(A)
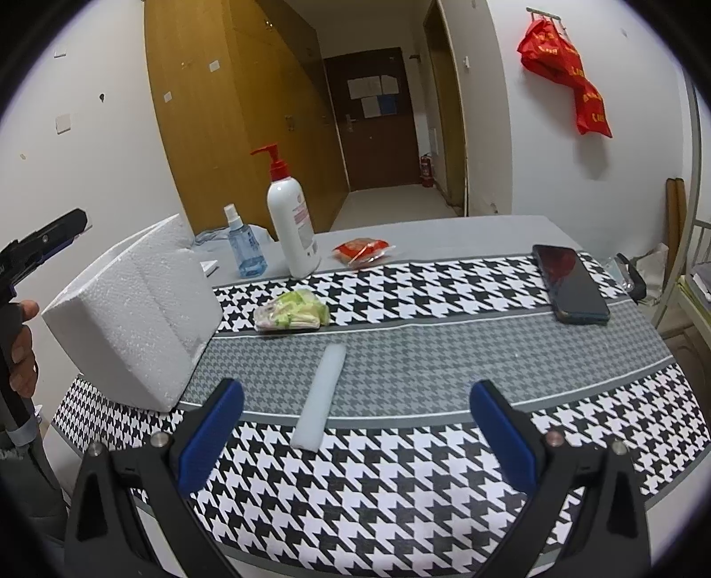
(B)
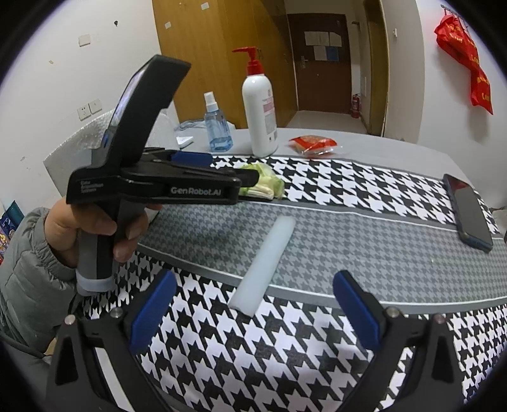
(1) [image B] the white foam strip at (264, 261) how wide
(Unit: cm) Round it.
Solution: 2
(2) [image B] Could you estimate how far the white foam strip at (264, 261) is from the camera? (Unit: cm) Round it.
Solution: 17
